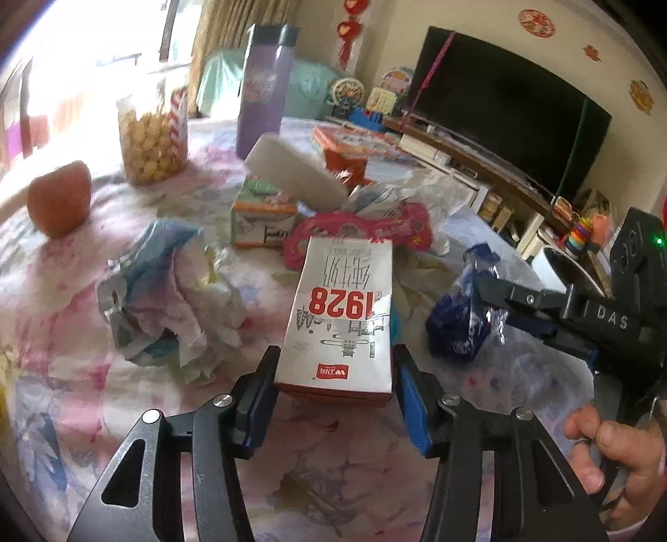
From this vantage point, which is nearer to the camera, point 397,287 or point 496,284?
point 496,284

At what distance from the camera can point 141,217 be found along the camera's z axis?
191 millimetres

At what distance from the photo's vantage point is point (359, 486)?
0.317ft

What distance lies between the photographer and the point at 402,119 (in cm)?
134.2

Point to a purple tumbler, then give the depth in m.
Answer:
[267, 87], 0.238 m

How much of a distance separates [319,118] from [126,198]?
172.1 centimetres

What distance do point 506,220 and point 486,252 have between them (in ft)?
4.499

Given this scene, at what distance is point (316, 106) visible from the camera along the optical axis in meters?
1.456

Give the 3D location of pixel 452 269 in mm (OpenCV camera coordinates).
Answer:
(108, -17, 227)

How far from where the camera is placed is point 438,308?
0.150 metres

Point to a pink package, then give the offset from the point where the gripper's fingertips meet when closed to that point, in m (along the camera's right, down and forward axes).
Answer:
(362,229), offset (0.018, -0.074, 0.045)

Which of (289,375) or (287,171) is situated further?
(287,171)

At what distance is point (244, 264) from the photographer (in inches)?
6.90

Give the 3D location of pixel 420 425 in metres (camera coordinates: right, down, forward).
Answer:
(0.026, 0.044, 0.071)

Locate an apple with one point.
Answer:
(60,200)

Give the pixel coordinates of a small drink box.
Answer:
(262,212)

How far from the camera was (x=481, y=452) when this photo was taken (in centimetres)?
5.1

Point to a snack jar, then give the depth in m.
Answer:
(150, 138), 0.197 m

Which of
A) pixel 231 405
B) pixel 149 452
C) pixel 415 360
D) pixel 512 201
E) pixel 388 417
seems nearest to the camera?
pixel 149 452

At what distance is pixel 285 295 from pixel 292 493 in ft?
0.386

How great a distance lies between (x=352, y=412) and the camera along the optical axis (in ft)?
0.405

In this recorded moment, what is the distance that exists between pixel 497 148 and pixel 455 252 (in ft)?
4.601
